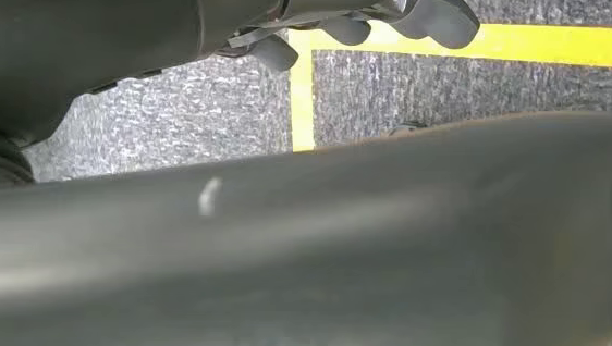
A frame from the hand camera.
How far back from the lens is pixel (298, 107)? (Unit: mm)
About 862 millimetres from the camera.
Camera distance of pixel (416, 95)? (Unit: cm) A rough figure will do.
Looks like 72 centimetres.
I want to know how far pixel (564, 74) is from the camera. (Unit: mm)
586 millimetres from the camera.
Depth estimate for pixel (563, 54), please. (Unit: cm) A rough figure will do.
Looks like 58 centimetres.
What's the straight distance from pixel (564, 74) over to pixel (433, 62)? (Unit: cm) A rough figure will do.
It comes to 18 centimetres.
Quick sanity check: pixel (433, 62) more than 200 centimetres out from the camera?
no
